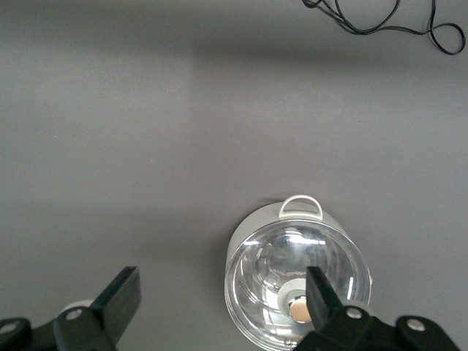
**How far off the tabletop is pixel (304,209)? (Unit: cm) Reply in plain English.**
It's 9.6 cm up.

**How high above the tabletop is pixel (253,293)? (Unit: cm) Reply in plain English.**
It's 4.7 cm up.

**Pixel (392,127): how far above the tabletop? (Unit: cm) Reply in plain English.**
It's 0.0 cm up.

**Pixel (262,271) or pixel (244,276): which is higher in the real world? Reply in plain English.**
It's pixel (244,276).

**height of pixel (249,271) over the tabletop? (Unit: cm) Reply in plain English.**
Its height is 4.3 cm.

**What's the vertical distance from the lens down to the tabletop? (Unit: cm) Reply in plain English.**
The camera is at 57.3 cm.

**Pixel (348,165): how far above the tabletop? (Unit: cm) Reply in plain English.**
Its height is 0.0 cm.

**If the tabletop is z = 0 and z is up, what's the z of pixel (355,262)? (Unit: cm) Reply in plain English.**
Its height is 11.1 cm.

